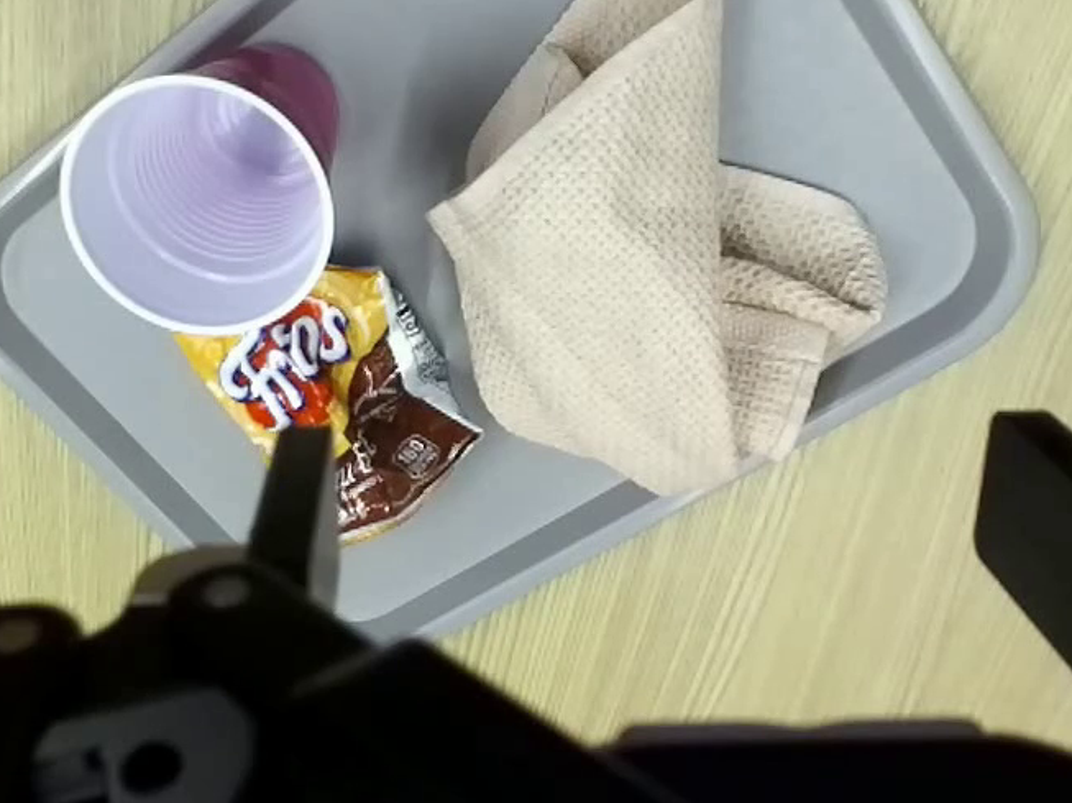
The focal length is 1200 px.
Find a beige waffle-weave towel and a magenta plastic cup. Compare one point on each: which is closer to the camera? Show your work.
Beige waffle-weave towel: pixel (667, 273), depth ≈ 43.8 cm
Magenta plastic cup: pixel (194, 166), depth ≈ 48.9 cm
Depths: 43.8 < 48.9
Closer to the camera: beige waffle-weave towel
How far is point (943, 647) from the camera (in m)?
0.598
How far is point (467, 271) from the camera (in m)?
0.474
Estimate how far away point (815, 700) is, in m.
0.622
